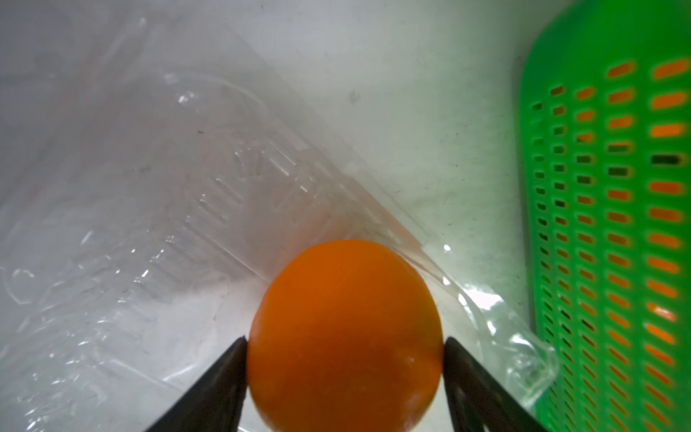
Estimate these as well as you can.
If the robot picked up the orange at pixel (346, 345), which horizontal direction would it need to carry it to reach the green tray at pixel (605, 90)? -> Right.
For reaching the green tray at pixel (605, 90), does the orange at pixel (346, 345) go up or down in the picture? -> Up.
